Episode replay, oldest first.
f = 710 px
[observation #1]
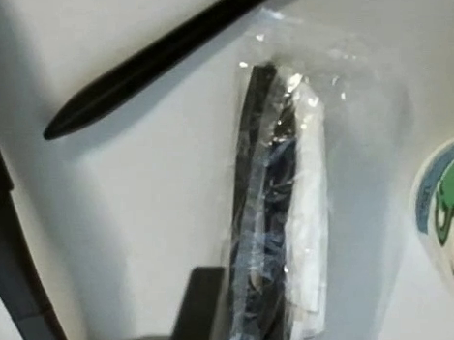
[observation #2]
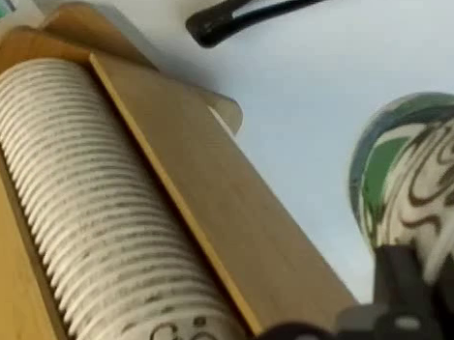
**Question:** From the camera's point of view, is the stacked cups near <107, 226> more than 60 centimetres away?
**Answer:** no

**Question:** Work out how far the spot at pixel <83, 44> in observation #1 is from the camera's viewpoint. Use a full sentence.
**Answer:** From where the picture was taken, the spot at pixel <83, 44> in observation #1 is about 27.4 centimetres away.

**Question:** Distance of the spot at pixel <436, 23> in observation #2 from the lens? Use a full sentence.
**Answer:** Seen from the camera, the spot at pixel <436, 23> in observation #2 lies at a depth of 71.8 centimetres.

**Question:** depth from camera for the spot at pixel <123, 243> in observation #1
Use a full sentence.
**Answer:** From the lens, the spot at pixel <123, 243> in observation #1 is about 29.6 centimetres away.

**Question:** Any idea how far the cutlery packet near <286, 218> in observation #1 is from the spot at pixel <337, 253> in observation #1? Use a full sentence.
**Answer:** The segment joining the cutlery packet near <286, 218> in observation #1 and the spot at pixel <337, 253> in observation #1 has a length of 4.6 centimetres.

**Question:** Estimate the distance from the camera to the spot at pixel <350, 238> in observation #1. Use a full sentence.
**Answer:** The spot at pixel <350, 238> in observation #1 has a depth from the camera of 30.3 centimetres.

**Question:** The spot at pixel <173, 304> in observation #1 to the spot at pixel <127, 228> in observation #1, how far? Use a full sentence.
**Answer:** The spot at pixel <173, 304> in observation #1 and the spot at pixel <127, 228> in observation #1 sit about 4.0 centimetres from each other.

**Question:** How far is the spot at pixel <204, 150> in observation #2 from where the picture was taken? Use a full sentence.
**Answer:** The photo places the spot at pixel <204, 150> in observation #2 at a depth of 51.4 centimetres.

